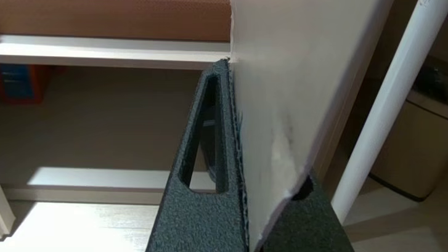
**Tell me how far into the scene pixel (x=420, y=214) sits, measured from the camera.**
0.984m

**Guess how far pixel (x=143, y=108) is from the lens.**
1.047m

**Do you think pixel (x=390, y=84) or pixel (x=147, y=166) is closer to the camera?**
pixel (x=390, y=84)

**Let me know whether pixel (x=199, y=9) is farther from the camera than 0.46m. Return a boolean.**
true

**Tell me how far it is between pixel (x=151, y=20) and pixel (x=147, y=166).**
0.395m

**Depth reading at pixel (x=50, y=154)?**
0.928m

